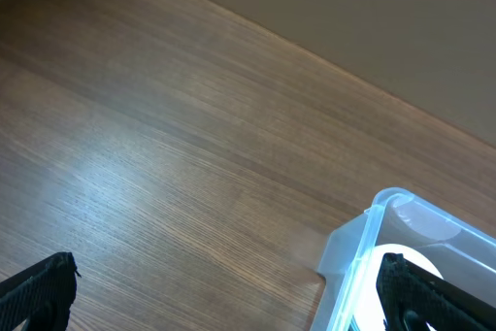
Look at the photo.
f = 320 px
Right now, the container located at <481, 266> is 15 in from the gripper tips.
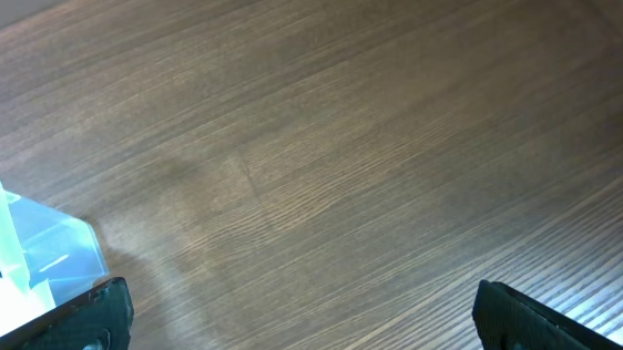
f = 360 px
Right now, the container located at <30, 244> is 11 in from the gripper tips.
